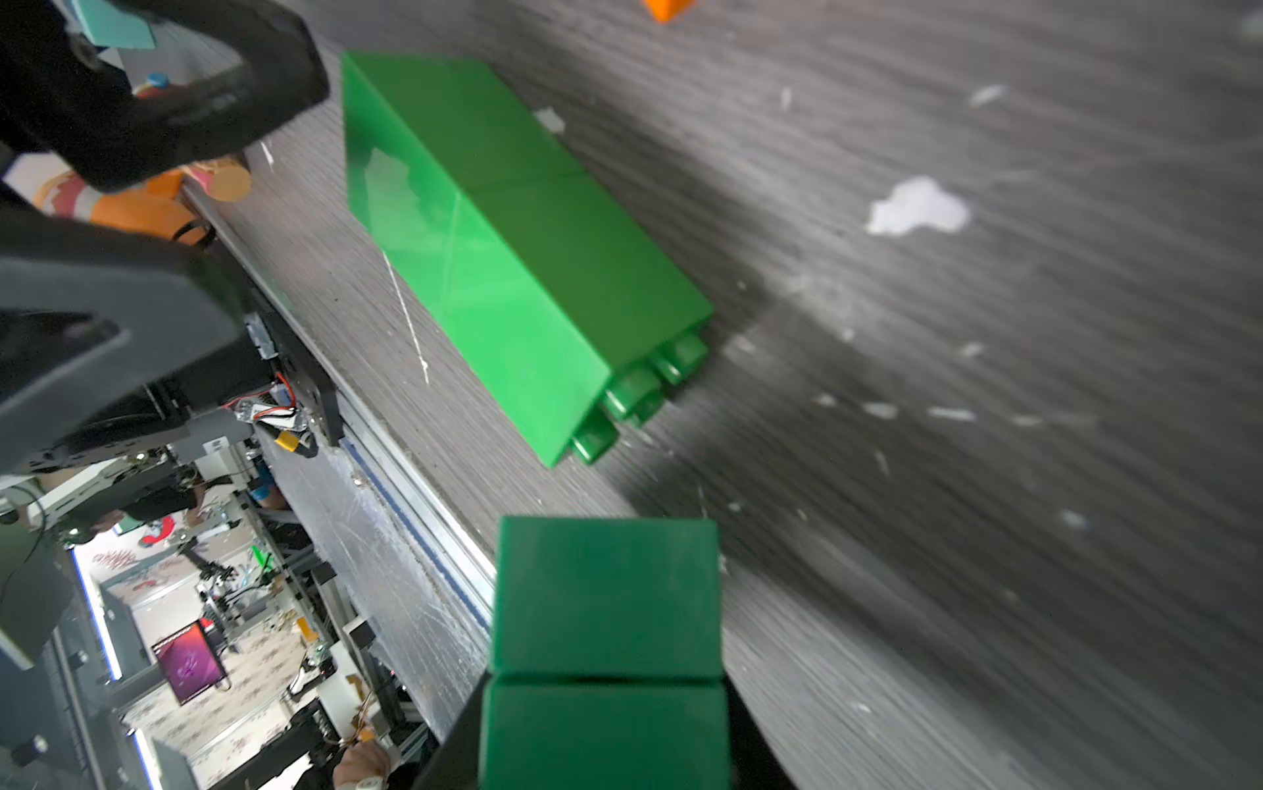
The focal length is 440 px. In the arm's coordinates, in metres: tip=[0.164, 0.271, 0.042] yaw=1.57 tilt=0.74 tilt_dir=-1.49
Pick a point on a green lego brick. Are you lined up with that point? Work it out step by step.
Green lego brick: at (629, 736)
Where the gripper would land if lowered straight down: (696, 556)
Gap right in the image ~ 0.020 m (as if seen from straight overhead; perspective puts the point's pixel left of the landing spot)
Gap up in the image ~ 0.025 m (as if seen from straight overhead; perspective puts the point's pixel below the landing spot)
Image right, in the arm's axes = (cos(yaw), sin(yaw)) = (cos(1.57), sin(1.57)) = (0.001, 1.000)
Image up, in the arm's axes = (-sin(yaw), cos(yaw)) = (-1.000, 0.001)
Move = gap right * image right + gap up * image up = 0.020 * (0.001, 1.000) + 0.025 * (-1.000, 0.001) = (-0.025, 0.020) m
New position = tip + move = (0.164, 0.271) + (-0.025, 0.020) = (0.139, 0.291) m
Distance to move = sqrt((-0.025)**2 + 0.020**2) = 0.032 m
Lined up (within 0.02 m)? 0.032 >= 0.02, so no
